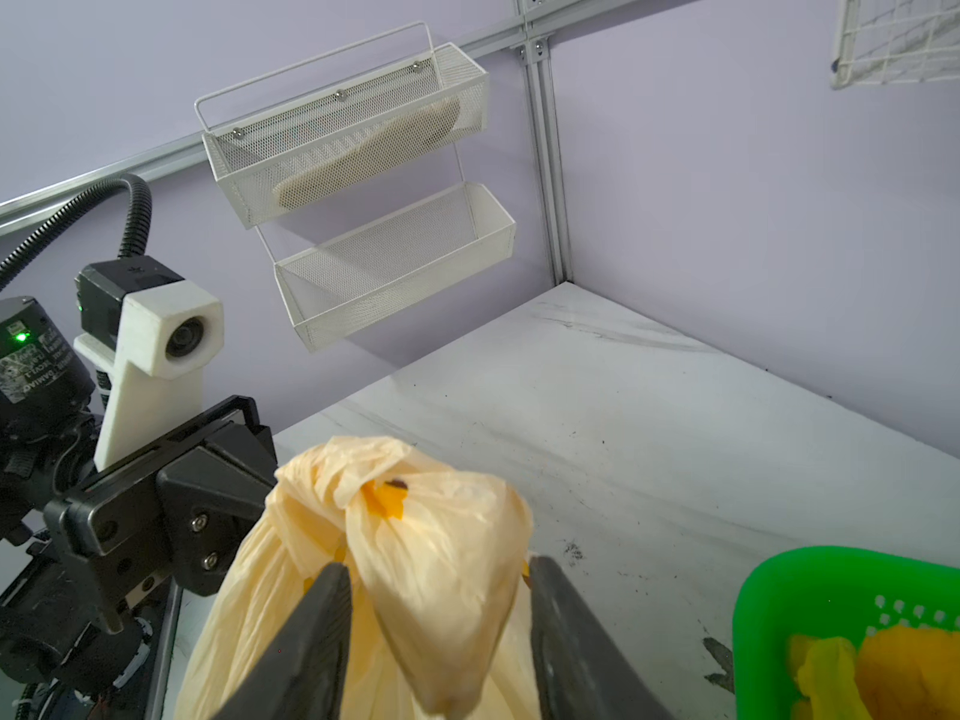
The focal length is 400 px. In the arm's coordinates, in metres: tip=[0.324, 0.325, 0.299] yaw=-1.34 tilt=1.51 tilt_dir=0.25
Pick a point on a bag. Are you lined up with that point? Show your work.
Bag: pixel (459, 618)
Going straight down, the gripper lands at: (430, 579)
Error right in the picture ≈ 0.007 m
Error up in the picture ≈ -0.011 m
Picture right, in the arm's axes = (cos(yaw), sin(yaw)) = (cos(-1.34), sin(-1.34)) = (0.229, -0.973)
Picture up, in the arm's axes = (-sin(yaw), cos(yaw)) = (0.973, 0.229)
Move = error right * picture right + error up * picture up = 0.007 * (0.229, -0.973) + (-0.011) * (0.973, 0.229) = (-0.009, -0.009) m
Goal = tip + move = (0.324, 0.325) + (-0.009, -0.009) = (0.315, 0.316) m
Length of the move = sqrt((-0.009)^2 + (-0.009)^2) = 0.013 m
Lined up (within 0.02 m)? 0.013 < 0.02, so yes
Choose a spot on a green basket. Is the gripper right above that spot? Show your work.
Green basket: pixel (815, 591)
Going straight down, the gripper lands at: (430, 579)
Error right in the picture ≈ 0.176 m
Error up in the picture ≈ 0.075 m (as if seen from straight overhead; perspective puts the point's pixel below the landing spot)
Picture right, in the arm's axes = (cos(yaw), sin(yaw)) = (cos(-1.34), sin(-1.34)) = (0.229, -0.973)
Picture up, in the arm's axes = (-sin(yaw), cos(yaw)) = (0.973, 0.229)
Move = error right * picture right + error up * picture up = 0.176 * (0.229, -0.973) + 0.075 * (0.973, 0.229) = (0.113, -0.154) m
Goal = tip + move = (0.324, 0.325) + (0.113, -0.154) = (0.437, 0.171) m
Length of the move = sqrt(0.113^2 + (-0.154)^2) = 0.191 m
Lined up (within 0.02 m)? 0.191 >= 0.02, so no
